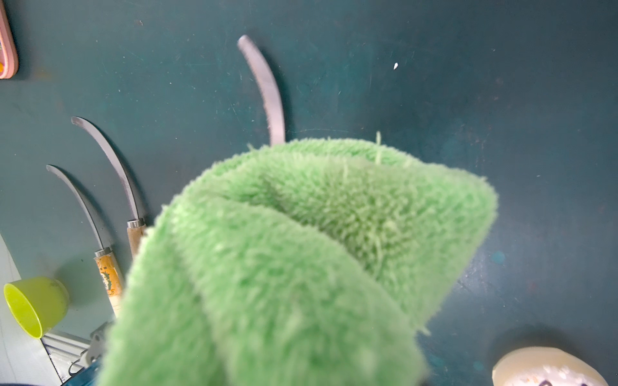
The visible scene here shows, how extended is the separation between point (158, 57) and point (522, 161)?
0.349 m

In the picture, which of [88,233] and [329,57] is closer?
[329,57]

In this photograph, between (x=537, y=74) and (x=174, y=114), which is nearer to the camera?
(x=537, y=74)

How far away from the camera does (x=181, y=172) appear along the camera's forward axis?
265mm

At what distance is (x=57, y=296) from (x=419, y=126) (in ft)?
2.227

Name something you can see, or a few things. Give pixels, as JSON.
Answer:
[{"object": "light-green rag", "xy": [301, 250]}]

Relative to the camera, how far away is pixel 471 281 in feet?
0.599

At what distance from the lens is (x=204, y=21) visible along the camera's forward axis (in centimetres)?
20.9

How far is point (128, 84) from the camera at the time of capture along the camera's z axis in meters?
0.260

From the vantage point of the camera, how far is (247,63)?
20.4 centimetres

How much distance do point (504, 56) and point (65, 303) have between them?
75.5cm

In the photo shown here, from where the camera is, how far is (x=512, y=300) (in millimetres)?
175

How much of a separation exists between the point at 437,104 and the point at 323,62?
9.6 centimetres

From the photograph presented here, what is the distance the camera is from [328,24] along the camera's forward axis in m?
0.177

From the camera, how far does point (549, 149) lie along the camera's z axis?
0.149 m

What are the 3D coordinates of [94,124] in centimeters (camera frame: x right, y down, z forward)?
(-30.1, -8.4, 29.8)

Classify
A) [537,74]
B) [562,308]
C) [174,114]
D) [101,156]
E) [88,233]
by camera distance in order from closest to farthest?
[537,74] → [562,308] → [174,114] → [101,156] → [88,233]

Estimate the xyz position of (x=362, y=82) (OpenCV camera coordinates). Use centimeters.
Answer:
(4.2, -8.2, 17.8)
